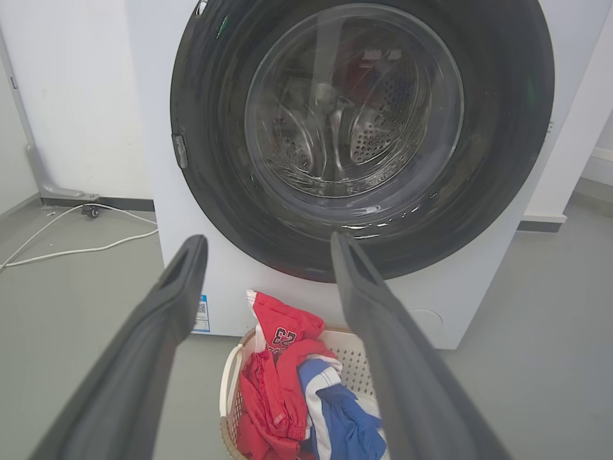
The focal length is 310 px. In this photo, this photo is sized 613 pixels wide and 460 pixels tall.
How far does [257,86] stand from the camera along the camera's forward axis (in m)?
0.427

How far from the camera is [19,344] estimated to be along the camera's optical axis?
63.2cm

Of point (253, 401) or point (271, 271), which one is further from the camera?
point (271, 271)

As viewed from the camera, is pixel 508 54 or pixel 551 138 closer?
pixel 508 54

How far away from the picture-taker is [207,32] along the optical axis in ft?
1.164

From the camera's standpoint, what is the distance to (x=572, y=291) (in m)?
0.951

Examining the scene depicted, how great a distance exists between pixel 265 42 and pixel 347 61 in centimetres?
11.3

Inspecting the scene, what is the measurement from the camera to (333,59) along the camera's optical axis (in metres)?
0.421

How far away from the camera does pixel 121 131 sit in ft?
3.290

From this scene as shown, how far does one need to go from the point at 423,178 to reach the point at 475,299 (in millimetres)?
278

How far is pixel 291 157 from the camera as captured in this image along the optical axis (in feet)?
1.665

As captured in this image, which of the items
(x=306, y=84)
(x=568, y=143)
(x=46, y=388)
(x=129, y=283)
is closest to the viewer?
(x=306, y=84)

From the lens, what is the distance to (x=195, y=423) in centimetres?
53.7

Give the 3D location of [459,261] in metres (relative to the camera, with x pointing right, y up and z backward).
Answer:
(0.268, -0.056, -0.572)

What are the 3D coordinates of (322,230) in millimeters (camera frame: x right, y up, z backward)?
(24, -1, -510)

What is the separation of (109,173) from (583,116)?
1.620 metres

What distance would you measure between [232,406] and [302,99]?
1.480 feet

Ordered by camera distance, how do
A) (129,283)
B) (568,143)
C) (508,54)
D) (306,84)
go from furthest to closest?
1. (568,143)
2. (129,283)
3. (306,84)
4. (508,54)

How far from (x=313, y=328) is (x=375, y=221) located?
0.688 ft

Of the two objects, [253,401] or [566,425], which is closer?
[253,401]

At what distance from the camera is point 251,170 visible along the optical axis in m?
0.479

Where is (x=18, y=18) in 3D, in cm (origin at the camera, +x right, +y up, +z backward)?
(-86.2, 63.6, -81.6)

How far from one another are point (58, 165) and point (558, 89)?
1396 millimetres
